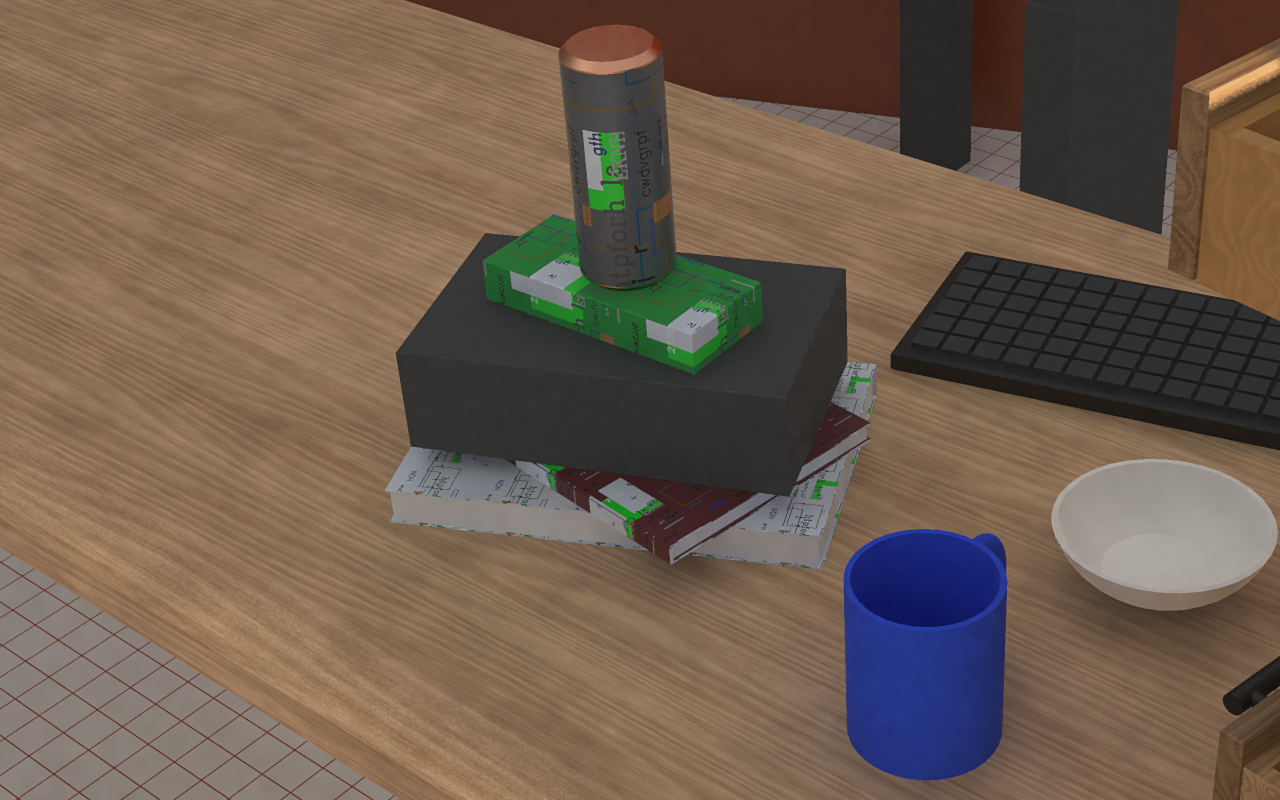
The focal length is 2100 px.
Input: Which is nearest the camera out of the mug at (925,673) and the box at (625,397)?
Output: mug
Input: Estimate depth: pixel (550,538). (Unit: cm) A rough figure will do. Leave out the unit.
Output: 115
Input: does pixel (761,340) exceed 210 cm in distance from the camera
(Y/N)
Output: N
